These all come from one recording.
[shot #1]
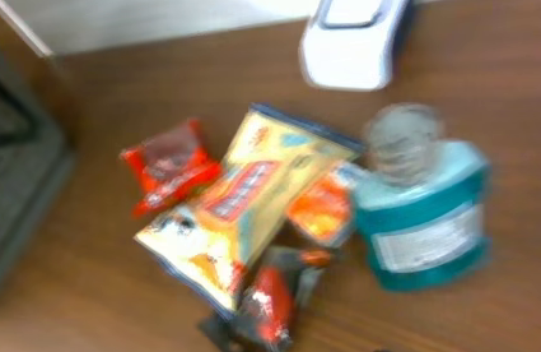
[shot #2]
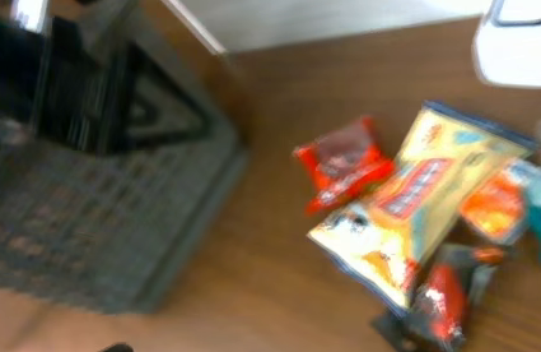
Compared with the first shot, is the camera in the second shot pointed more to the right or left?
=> left
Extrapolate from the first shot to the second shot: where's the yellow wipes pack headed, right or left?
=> right
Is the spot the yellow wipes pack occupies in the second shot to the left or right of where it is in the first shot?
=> right
